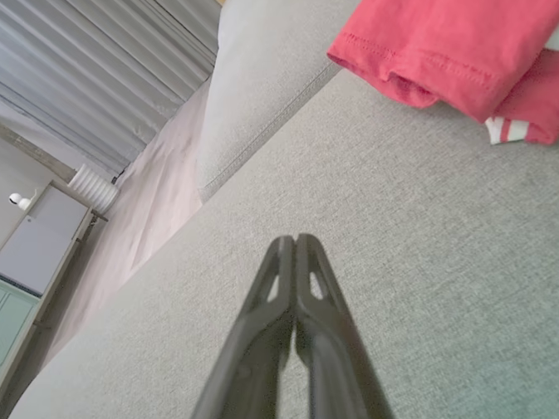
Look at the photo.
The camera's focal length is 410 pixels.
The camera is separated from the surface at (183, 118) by 3360 mm.
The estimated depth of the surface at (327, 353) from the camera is 68 mm.
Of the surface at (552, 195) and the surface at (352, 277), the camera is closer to the surface at (552, 195).
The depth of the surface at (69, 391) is 419 mm.
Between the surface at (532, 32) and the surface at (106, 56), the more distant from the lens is the surface at (106, 56).
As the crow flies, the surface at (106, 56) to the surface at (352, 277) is 3958 mm.
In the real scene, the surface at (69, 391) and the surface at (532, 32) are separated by 485 mm, point to point.
